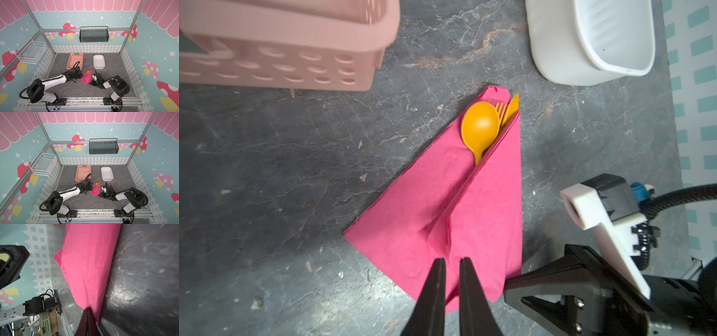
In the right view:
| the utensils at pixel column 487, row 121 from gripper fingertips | 0.126 m |
